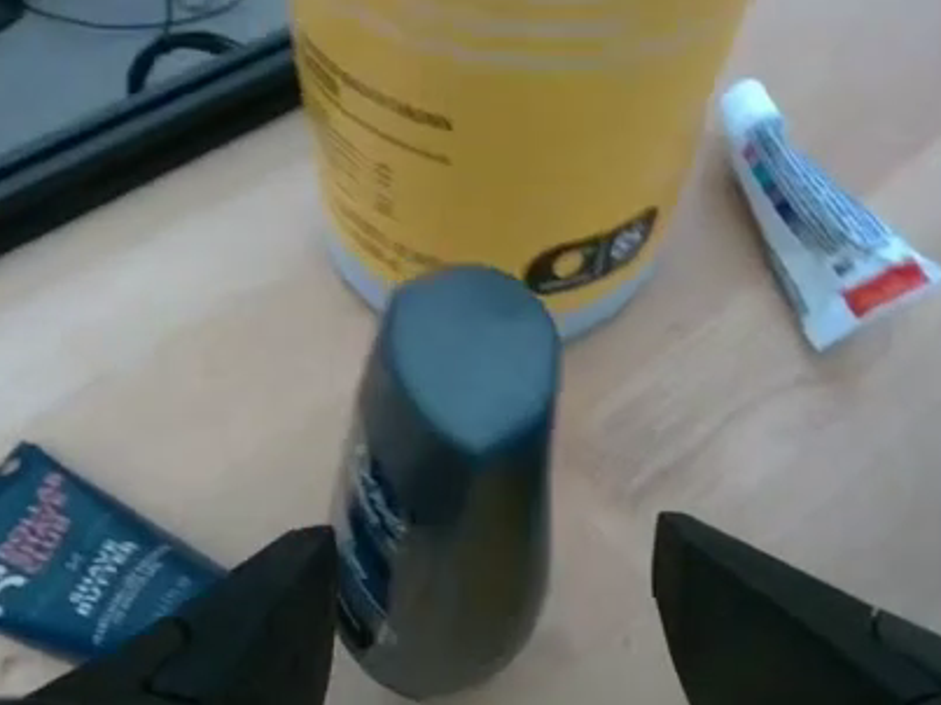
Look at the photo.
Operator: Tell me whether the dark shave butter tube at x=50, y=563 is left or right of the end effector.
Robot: Going by the photo, left.
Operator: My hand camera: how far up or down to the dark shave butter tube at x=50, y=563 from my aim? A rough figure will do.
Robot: Move 4 centimetres down.
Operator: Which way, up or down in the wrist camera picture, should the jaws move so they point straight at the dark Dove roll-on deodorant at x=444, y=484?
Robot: Go up to aim at the dark Dove roll-on deodorant at x=444, y=484.
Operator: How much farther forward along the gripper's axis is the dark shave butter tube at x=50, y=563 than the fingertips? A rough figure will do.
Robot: Around 5 centimetres to go.
